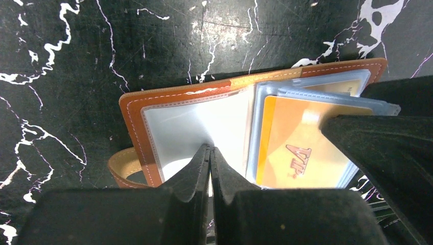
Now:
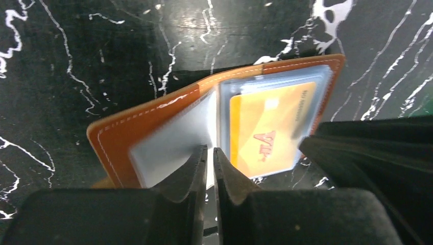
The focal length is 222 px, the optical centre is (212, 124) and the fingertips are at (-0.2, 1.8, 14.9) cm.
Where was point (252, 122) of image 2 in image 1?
[285, 129]
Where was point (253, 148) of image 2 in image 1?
[283, 160]
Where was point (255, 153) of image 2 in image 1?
[285, 166]
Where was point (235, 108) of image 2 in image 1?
[268, 110]
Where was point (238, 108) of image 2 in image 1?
[272, 111]
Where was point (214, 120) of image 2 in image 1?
[245, 122]
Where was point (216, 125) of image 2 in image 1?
[246, 127]
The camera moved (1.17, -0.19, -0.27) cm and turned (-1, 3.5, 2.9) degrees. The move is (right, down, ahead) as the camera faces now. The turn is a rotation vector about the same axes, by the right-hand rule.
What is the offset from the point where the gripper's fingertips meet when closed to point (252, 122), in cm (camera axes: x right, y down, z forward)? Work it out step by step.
Same point in image 1: (285, 129)
Lens distortion: small
Corrected for the turn = (285, 129) rotated by (1, -3.5, -2.9) degrees = (270, 122)
Parallax in x = 270 - 252 = 18 px
Pixels from centre = 270 - 212 = 58 px
Depth = (focal length * move right - pixels from centre * move ahead) / parallax = (222 * 1.17 - 58 * (-0.27)) / 18 = (259.74 - (-15.66)) / 18 = 275.4 / 18 = 15.3 cm
Right of the camera = (x - centre x) * depth / focal length = (252 - 212) * 15.3 / 222 = 2.8 cm
Down from the camera = (y - centre y) * depth / focal length = (122 - 124) * 15.3 / 222 = -0.1 cm
From the fingertips = (right, down, depth) - fingertips = (2.8, -0.1, 15.3) - (-0.2, 1.8, 14.9) = (3.0, -1.9, 0.4) cm
Between the fingers? no
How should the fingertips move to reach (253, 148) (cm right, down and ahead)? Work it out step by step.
Same point in image 1: (283, 160)
Lens distortion: small
Corrected for the turn = (283, 160) rotated by (1, -3.5, -2.9) degrees = (270, 152)
Parallax in x = 270 - 253 = 17 px
Pixels from centre = 270 - 212 = 58 px
Depth = (focal length * move right - pixels from centre * move ahead) / parallax = (222 * 1.17 - 58 * (-0.27)) / 17 = (259.74 - (-15.66)) / 17 = 275.4 / 17 = 16.2 cm
Right of the camera = (x - centre x) * depth / focal length = (253 - 212) * 16.2 / 222 = 3.0 cm
Down from the camera = (y - centre y) * depth / focal length = (148 - 124) * 16.2 / 222 = 1.8 cm
From the fingertips = (right, down, depth) - fingertips = (3.0, 1.8, 16.2) - (-0.2, 1.8, 14.9) = (3.2, 0.0, 1.3) cm
Between the fingers? maybe
